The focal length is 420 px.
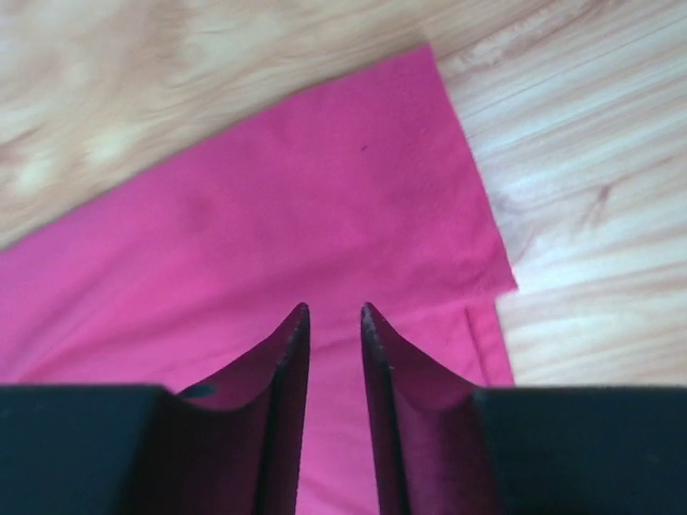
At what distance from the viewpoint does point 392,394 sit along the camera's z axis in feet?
0.248

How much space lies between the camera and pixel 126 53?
174 millimetres

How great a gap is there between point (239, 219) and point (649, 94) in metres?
0.170

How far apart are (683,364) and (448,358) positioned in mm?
104

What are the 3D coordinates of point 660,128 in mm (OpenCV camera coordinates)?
(119, -47, 152)

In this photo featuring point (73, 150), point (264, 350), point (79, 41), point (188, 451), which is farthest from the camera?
point (73, 150)

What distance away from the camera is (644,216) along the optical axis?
0.165m

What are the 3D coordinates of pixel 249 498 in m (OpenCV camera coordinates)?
(-0.014, 0.039, 0.065)

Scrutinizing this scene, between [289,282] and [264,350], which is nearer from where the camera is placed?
[264,350]

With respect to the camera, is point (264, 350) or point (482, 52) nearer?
point (264, 350)

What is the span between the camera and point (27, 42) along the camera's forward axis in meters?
0.179

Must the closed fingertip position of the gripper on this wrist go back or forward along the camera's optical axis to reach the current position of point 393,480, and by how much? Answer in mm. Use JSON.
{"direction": "back", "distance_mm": 74}

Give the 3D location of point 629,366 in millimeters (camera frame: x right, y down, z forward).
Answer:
(136, 52, 191)

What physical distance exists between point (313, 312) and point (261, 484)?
140 mm

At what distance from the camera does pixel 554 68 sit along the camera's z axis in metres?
0.150

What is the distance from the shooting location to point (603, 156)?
0.522 feet

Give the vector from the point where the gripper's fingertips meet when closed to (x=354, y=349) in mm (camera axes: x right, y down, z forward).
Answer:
(9, 27, 63)

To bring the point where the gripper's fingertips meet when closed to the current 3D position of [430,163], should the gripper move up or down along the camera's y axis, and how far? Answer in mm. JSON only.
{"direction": "up", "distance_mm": 58}

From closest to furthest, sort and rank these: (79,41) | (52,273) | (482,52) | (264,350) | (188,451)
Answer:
(188,451) → (264,350) → (482,52) → (79,41) → (52,273)

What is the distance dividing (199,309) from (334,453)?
0.378 feet

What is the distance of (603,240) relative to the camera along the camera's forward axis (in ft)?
0.563

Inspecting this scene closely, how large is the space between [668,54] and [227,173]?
0.568ft

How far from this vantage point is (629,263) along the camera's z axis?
0.569 feet

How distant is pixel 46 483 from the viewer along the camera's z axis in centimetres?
3.0

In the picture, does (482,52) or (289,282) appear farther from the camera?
(289,282)

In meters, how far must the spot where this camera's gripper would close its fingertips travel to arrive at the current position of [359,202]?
0.056

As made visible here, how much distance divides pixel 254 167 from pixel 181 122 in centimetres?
3.8
